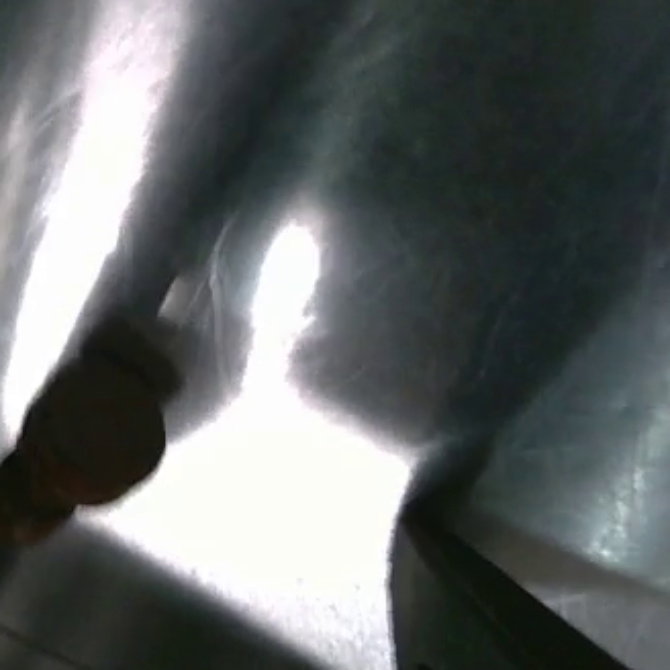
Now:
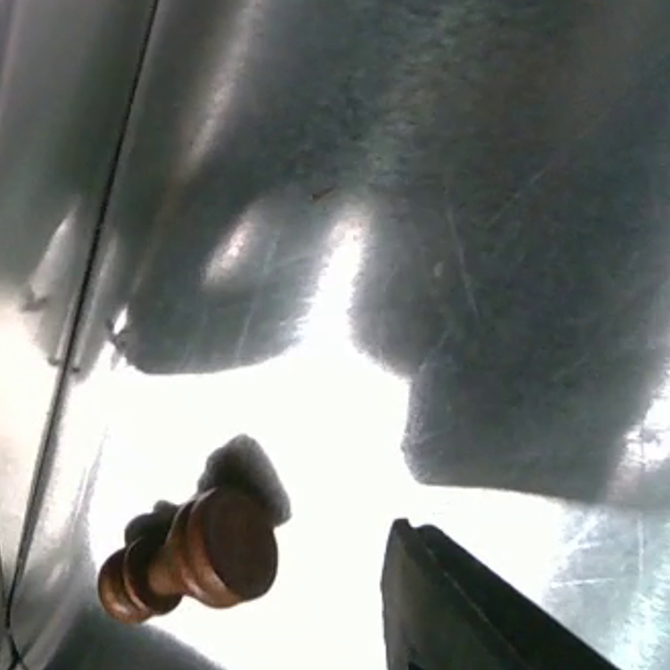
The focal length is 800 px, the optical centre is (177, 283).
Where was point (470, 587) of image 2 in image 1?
on the gripper
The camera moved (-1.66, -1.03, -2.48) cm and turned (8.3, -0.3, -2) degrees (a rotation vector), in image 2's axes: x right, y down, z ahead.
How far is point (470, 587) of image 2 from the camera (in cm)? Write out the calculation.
Same point in image 1: it moves with the camera, so can't triangulate
Depth by eye ~ 7.2 cm
